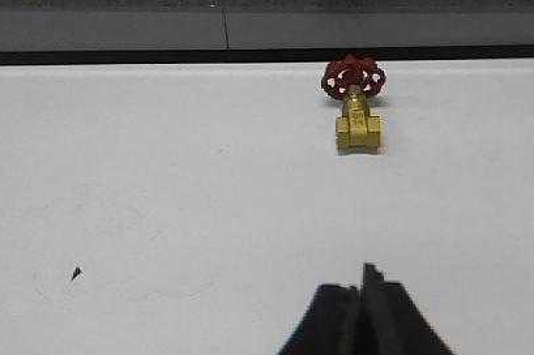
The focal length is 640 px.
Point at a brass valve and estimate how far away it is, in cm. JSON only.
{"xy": [358, 128], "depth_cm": 48.3}
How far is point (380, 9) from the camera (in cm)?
54.6
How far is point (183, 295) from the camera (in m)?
0.397
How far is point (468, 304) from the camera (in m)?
0.399
